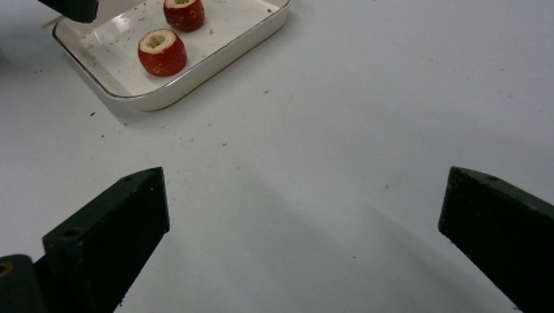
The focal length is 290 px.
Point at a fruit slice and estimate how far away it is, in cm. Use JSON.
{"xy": [162, 52], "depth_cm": 17.8}
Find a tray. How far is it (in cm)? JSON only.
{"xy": [98, 43], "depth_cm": 22.8}
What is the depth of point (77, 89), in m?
0.203
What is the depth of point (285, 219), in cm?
12.9
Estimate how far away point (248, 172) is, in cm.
14.5
